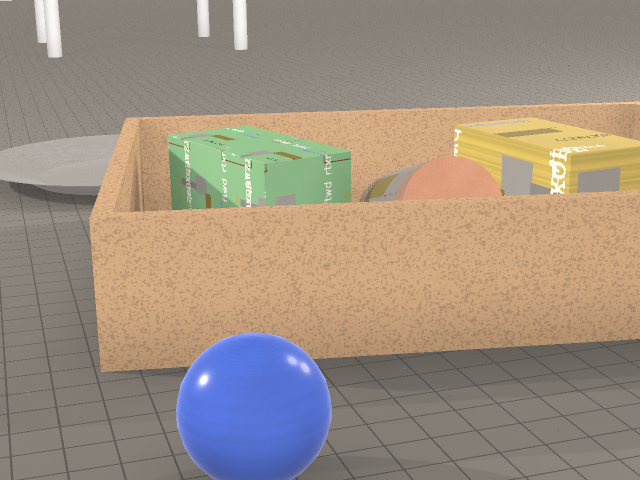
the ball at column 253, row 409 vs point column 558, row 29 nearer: the ball at column 253, row 409
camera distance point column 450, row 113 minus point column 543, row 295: 268 mm
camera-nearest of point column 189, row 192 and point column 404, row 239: point column 404, row 239
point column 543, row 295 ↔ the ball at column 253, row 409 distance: 206 mm
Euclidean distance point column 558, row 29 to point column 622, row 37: 282 mm
